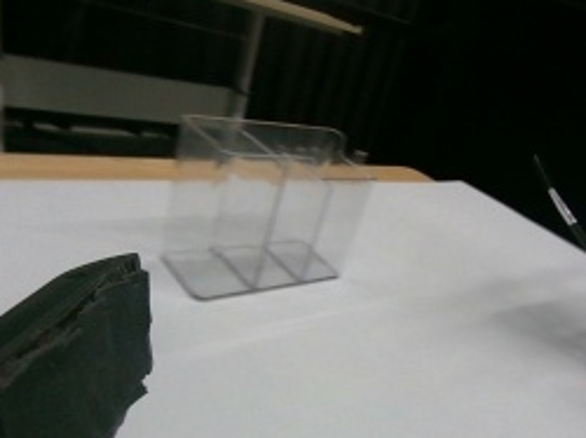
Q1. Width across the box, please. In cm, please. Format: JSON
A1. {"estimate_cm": 13.0}

